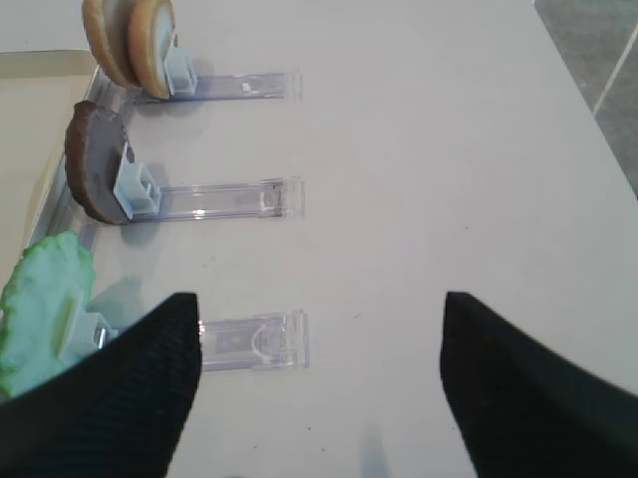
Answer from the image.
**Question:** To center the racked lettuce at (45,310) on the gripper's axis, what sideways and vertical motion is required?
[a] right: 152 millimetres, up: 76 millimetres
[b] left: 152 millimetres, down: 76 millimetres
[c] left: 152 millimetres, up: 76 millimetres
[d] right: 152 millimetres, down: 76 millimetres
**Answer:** b

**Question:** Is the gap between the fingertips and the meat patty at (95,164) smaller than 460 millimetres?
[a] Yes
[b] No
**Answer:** a

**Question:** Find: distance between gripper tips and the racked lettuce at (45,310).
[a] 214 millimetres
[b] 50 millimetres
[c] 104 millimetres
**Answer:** a

